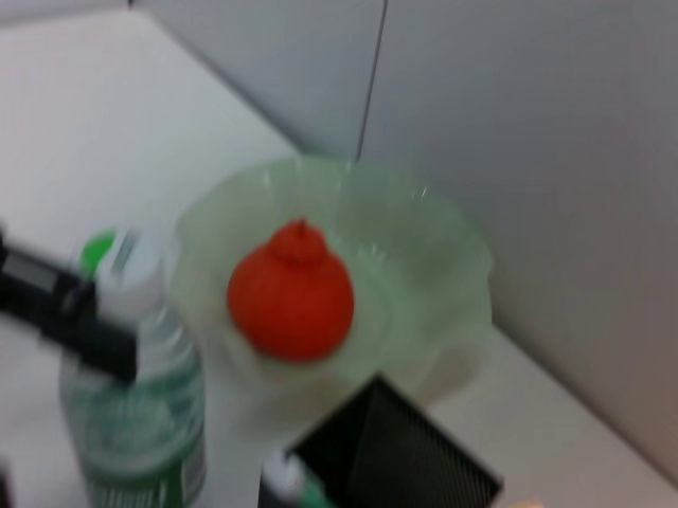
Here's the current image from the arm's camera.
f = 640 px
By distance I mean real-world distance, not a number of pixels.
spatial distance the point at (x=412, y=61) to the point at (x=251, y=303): 9 inches.
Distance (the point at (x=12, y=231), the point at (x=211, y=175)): 6 inches.
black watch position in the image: Not in frame.
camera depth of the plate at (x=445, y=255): 19 inches.
